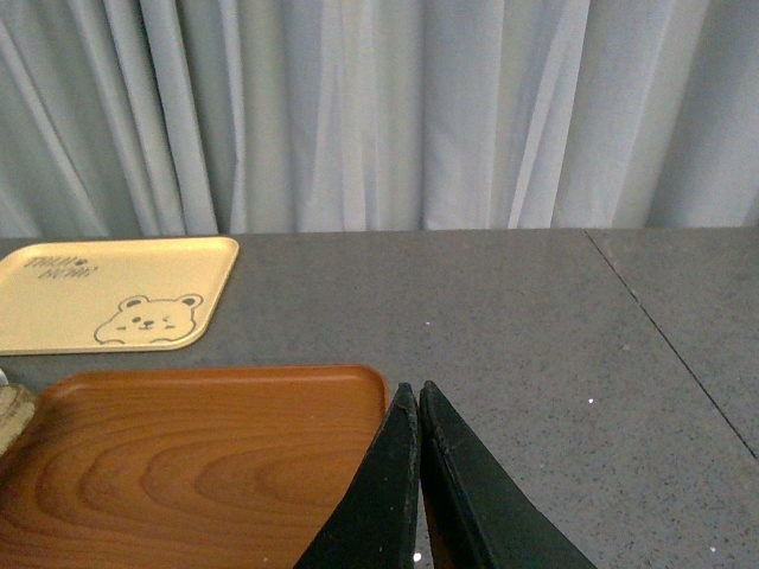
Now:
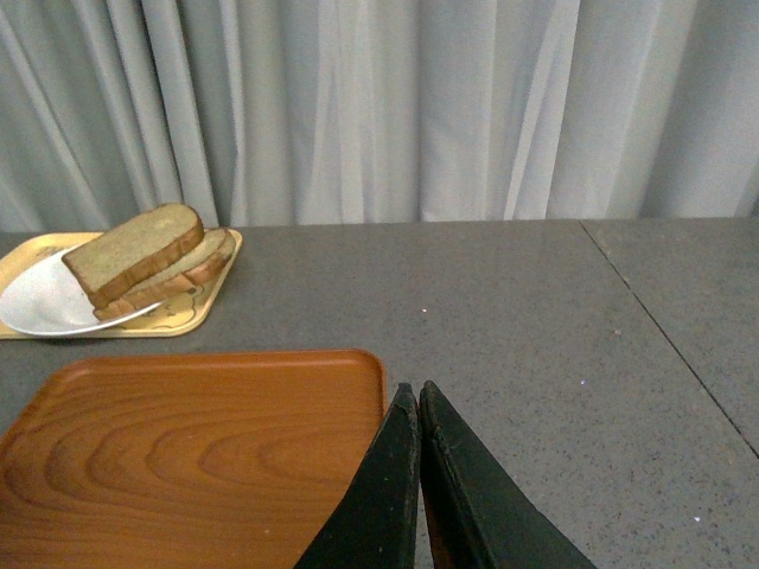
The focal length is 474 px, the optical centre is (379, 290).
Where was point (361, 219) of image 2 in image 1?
[363, 227]
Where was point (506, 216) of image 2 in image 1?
[511, 224]
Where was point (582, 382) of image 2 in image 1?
[591, 400]
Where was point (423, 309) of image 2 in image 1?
[427, 322]
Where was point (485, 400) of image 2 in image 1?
[491, 419]
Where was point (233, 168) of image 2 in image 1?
[233, 175]
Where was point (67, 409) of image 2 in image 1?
[59, 426]
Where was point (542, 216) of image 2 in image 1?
[547, 225]
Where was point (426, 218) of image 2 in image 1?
[429, 226]
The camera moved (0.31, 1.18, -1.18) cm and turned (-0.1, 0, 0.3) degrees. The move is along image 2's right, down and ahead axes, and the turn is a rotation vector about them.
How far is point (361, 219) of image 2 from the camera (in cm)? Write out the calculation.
Match in image 1: (363, 227)
Lens distortion: small
With the camera's turn undone = (363, 227) rotated by (0.1, 0, -0.3) degrees = (363, 226)
Shift in y = 226 - 219 = 7 px, too small to triangulate
Depth by eye ≈ 69.4 cm
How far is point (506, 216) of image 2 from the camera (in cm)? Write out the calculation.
Match in image 1: (511, 224)
Lens distortion: small
With the camera's turn undone = (511, 224) rotated by (0.1, 0, -0.3) degrees = (511, 222)
Shift in y = 222 - 216 = 6 px, too small to triangulate
Depth by eye ≈ 67.9 cm
